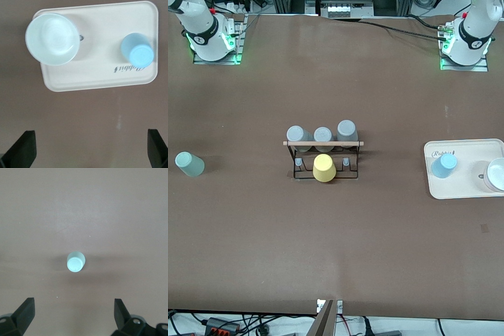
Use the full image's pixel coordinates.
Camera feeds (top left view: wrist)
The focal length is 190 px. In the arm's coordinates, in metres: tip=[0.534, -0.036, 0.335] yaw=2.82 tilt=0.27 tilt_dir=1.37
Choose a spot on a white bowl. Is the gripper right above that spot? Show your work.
White bowl: at (52, 39)
Where the gripper would land: (95, 39)
Error right in the picture ≈ -0.106 m
Error up in the picture ≈ 0.008 m
Picture right, in the arm's axes = (cos(yaw), sin(yaw)) = (cos(2.82), sin(2.82)) = (-0.949, 0.316)
Picture up, in the arm's axes = (-sin(yaw), cos(yaw)) = (-0.316, -0.949)
Move = error right × picture right + error up × picture up = -0.106 × (-0.949, 0.316) + 0.008 × (-0.316, -0.949) = (0.098, -0.041) m
Target = tip + move = (0.534, -0.036) + (0.098, -0.041) = (0.632, -0.077) m
Distance to move = √(0.098² + (-0.041)²) = 0.106 m
Lined up (within 0.02 m)? 0.106 ≥ 0.02, so no
